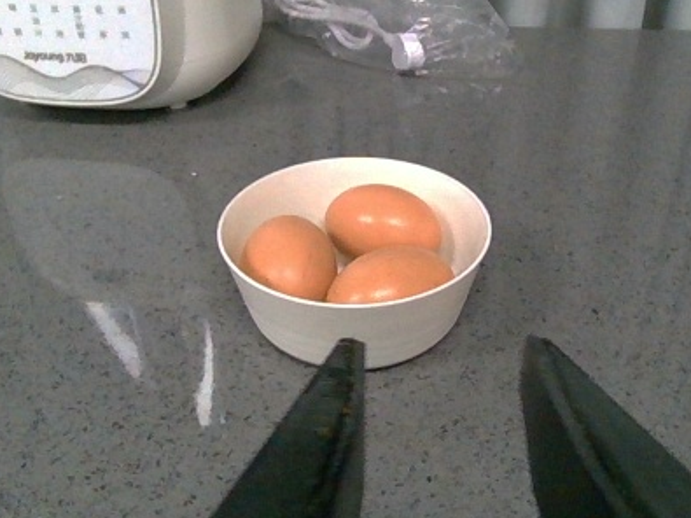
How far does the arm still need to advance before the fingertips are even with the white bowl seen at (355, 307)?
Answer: 12.6 centimeters
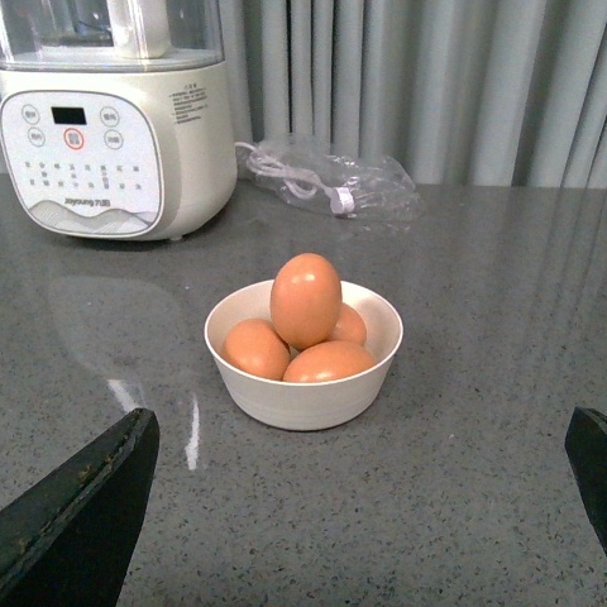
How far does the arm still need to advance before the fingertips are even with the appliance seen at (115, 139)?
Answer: 37.7 centimeters
